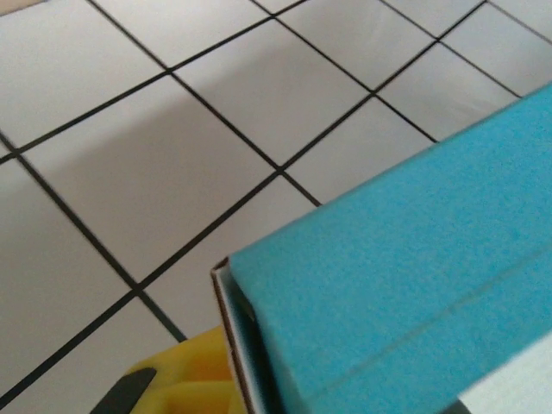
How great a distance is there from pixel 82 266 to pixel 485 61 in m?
0.331

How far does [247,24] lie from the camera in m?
0.253

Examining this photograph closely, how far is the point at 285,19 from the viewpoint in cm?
26.4

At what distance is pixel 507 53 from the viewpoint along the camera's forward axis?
0.295 metres

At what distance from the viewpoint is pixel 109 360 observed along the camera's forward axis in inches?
5.68

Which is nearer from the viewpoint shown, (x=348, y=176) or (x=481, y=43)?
(x=348, y=176)

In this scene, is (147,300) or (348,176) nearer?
(147,300)

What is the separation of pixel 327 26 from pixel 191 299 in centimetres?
23.1

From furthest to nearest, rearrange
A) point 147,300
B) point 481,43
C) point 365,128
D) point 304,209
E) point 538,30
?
point 538,30, point 481,43, point 365,128, point 304,209, point 147,300

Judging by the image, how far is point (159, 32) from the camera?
9.22 inches

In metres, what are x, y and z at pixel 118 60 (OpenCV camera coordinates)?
(-0.100, -0.095, 0.217)

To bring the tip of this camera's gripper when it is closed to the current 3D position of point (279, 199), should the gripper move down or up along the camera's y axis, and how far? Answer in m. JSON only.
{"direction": "up", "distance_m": 0.039}

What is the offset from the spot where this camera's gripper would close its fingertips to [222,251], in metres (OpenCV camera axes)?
(-0.028, -0.013, 0.080)

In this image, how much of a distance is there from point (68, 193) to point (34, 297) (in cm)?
5.3

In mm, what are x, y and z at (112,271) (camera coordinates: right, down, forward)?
(-77, 29, 161)

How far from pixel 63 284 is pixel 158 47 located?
6.40 inches

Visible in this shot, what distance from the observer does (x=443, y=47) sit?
28.2 cm

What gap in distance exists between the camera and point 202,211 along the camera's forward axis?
0.181 m

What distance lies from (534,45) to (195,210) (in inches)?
13.35

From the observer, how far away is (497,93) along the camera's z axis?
10.54 inches

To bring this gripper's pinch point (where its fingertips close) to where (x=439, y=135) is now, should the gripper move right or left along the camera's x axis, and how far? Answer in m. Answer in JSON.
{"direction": "right", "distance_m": 0.113}

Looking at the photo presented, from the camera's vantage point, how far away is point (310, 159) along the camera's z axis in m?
0.208

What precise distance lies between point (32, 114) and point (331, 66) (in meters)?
0.194

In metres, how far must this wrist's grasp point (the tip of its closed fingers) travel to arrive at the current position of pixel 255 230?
0.091

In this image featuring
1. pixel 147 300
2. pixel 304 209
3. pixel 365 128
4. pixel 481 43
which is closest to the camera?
pixel 147 300

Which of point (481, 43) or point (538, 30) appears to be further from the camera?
point (538, 30)

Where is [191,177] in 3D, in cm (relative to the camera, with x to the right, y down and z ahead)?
(-4.6, -1.8, 18.9)
